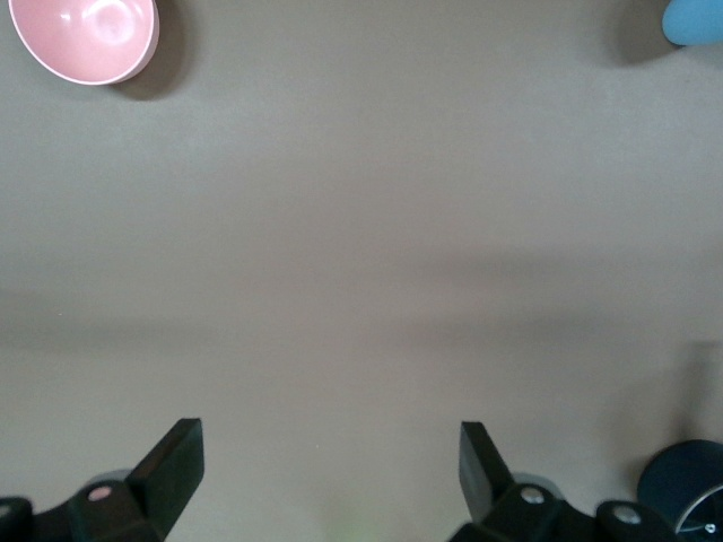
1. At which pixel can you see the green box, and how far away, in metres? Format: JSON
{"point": null, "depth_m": null}
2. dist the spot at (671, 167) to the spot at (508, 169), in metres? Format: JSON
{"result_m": 0.198}
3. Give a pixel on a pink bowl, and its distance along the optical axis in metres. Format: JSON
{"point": [85, 40], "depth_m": 0.468}
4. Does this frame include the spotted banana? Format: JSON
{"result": false}
